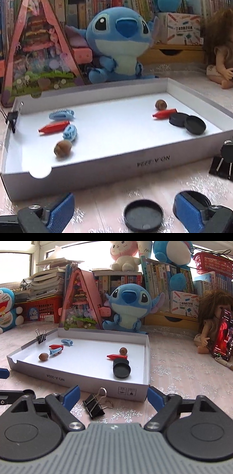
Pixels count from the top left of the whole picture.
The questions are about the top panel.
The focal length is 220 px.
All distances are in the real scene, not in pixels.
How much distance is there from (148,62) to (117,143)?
1.212 ft

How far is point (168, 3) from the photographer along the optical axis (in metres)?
0.571

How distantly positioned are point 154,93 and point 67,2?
327 mm

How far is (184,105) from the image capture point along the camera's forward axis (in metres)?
0.394

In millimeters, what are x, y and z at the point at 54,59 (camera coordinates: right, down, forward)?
(-127, -116, 434)

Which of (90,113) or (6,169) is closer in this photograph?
(6,169)

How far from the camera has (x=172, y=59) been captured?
0.608 metres

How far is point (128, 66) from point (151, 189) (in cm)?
32.2

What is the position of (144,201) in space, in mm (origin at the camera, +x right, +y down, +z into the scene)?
(23, 72, 182)

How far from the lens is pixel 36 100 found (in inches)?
14.73

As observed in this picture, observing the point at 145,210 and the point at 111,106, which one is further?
the point at 111,106

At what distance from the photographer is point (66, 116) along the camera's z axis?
0.337 m

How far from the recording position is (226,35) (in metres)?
0.533

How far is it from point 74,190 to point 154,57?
47.6 cm

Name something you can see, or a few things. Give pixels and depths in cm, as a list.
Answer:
- cap (144, 216): 17.1 cm

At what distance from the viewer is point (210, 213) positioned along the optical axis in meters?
0.090

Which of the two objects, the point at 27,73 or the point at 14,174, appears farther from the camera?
the point at 27,73

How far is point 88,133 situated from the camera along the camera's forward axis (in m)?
0.301
